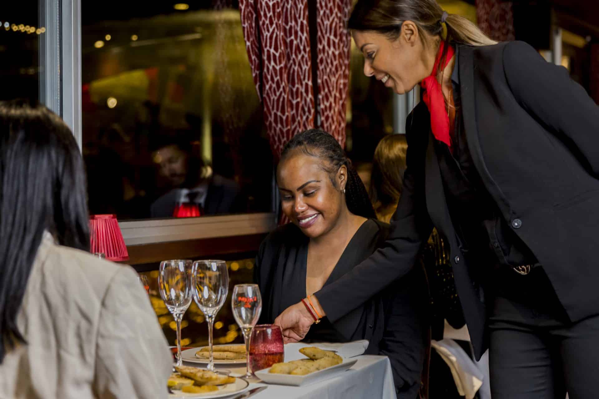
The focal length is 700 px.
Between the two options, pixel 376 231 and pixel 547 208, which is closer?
pixel 547 208

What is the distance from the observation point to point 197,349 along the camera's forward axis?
6.20 feet

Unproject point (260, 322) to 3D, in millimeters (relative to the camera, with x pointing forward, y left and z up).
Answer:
(2426, 137, -428)

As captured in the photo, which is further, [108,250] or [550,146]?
[108,250]

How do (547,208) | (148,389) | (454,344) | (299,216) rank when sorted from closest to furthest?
(148,389), (547,208), (299,216), (454,344)

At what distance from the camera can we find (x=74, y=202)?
1.04 meters

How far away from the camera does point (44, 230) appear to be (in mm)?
1013

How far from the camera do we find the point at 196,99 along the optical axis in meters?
4.38

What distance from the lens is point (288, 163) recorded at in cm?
230

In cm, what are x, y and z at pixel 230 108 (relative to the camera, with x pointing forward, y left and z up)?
(430, 43, 56)

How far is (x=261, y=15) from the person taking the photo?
3568 mm

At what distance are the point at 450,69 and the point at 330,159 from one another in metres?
0.59

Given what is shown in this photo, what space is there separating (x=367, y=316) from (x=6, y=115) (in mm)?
1404

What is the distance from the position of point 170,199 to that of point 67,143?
2.98m

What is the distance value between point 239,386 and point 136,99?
298 centimetres

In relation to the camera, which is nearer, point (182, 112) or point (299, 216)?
point (299, 216)

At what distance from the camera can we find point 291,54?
146 inches

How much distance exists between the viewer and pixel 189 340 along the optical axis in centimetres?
371

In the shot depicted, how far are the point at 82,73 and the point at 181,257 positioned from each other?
969mm

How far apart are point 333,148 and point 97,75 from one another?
5.98ft

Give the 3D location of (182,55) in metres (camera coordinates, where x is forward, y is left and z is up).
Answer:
(4.51, 0.75, 0.93)

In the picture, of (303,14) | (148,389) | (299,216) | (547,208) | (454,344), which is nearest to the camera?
(148,389)

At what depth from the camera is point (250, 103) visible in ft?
14.2
